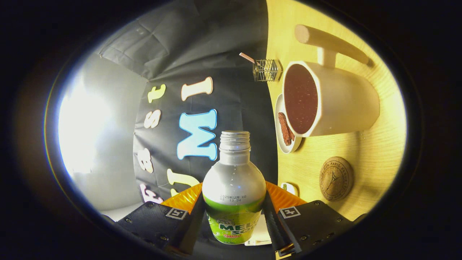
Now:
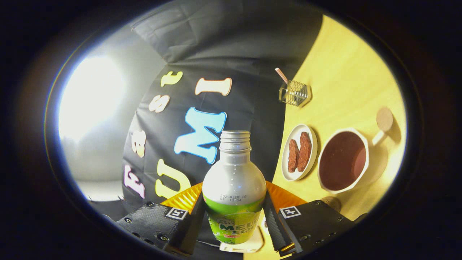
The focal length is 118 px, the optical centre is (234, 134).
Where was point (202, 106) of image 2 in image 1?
[192, 109]
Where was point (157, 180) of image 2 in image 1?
[171, 190]
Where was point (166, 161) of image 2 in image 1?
[174, 169]
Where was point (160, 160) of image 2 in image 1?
[168, 170]
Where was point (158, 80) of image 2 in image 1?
[145, 98]
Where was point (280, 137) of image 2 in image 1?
[272, 116]
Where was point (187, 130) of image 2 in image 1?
[184, 135]
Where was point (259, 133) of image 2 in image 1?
[251, 118]
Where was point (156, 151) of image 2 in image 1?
[163, 163]
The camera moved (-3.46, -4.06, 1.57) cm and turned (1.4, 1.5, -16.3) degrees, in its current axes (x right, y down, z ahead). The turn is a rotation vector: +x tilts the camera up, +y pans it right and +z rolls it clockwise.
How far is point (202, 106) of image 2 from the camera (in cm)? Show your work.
In image 1: (192, 109)
Lens distortion: too large to triangulate
Depth by eye ≈ 71.3 cm
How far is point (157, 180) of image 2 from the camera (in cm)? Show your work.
In image 1: (171, 190)
Lens distortion: too large to triangulate
Depth by eye ≈ 61.7 cm
